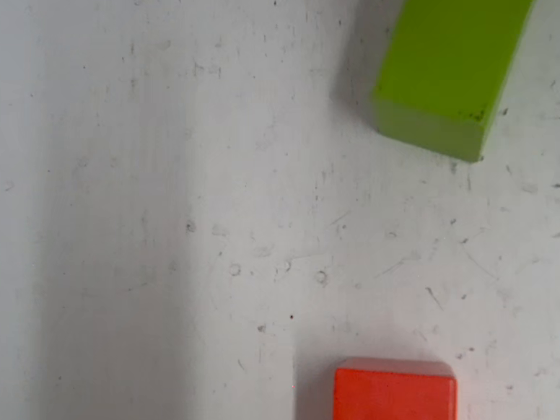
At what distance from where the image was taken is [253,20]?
0.17 meters

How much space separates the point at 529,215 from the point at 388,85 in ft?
0.18

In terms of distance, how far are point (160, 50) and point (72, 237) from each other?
0.232ft

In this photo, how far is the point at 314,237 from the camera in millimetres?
153

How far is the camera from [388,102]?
0.13m

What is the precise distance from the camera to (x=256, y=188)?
0.16 m

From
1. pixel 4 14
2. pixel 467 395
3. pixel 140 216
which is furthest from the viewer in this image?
pixel 4 14

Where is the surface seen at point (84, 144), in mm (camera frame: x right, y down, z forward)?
(-71, -21, 186)

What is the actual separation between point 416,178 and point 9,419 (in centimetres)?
16.5

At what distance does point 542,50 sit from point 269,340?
114 mm

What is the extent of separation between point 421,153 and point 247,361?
0.266 feet

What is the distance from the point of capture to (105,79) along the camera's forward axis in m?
0.19

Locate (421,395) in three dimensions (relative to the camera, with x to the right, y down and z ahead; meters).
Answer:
(0.034, 0.041, 0.109)

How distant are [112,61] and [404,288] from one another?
13.1 cm

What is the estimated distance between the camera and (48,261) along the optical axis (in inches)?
7.18

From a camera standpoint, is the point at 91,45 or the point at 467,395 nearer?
the point at 467,395

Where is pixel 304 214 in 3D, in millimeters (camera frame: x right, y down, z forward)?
(8, 2, 156)

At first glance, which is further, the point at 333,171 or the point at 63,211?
the point at 63,211

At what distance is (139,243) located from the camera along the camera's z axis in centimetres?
17.2

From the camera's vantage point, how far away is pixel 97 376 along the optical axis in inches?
6.58

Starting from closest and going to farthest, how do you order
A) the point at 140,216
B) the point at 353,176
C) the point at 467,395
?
1. the point at 467,395
2. the point at 353,176
3. the point at 140,216

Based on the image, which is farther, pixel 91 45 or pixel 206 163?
pixel 91 45

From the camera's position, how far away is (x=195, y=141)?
17.2 cm
